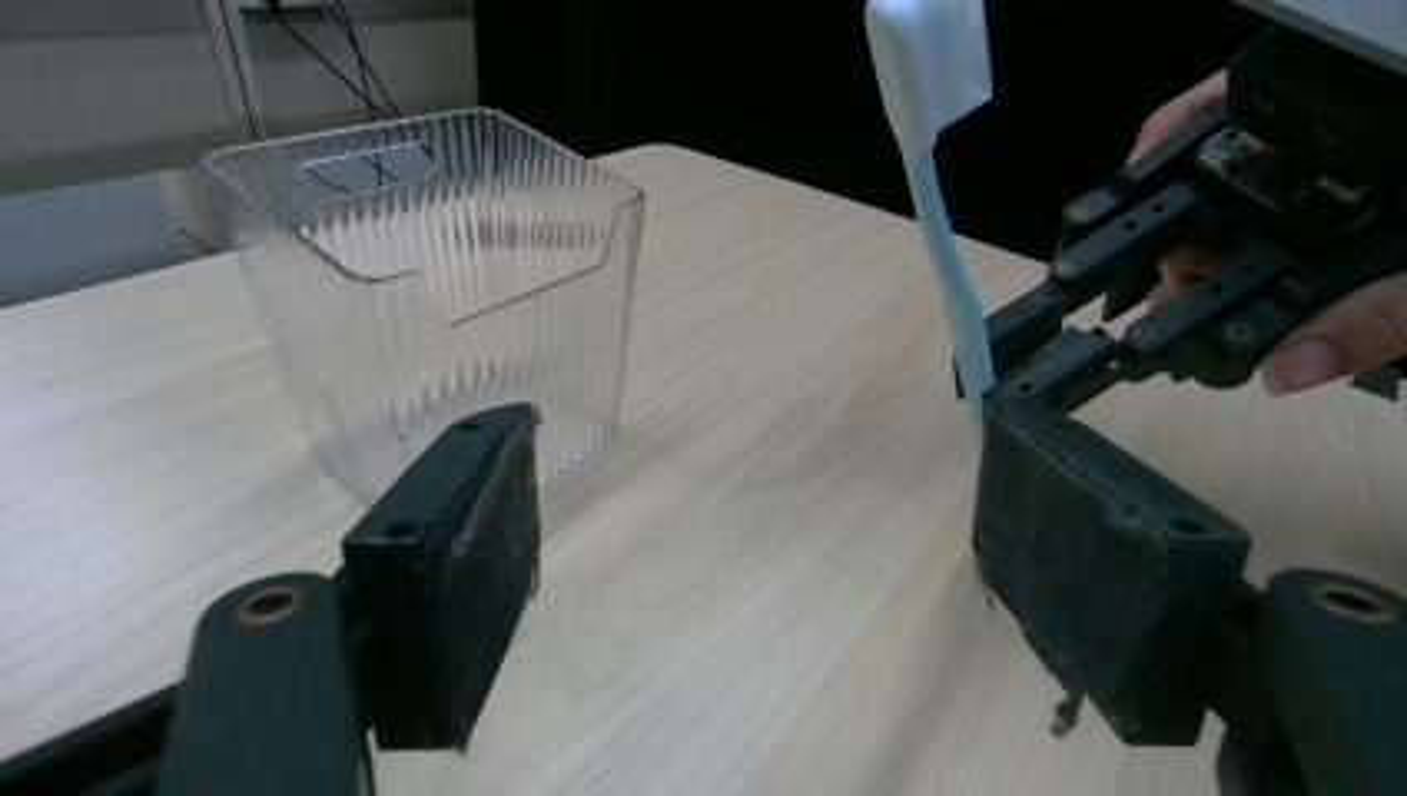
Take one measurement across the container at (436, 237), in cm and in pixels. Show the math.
Actual size ≈ 12.3 cm
Edges: (267, 329), (632, 277)
Apparent size = √((632 − 267)² + (329 − 277)²) = 369 px
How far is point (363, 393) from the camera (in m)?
0.214
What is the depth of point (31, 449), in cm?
26.8
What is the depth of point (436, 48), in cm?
153.0
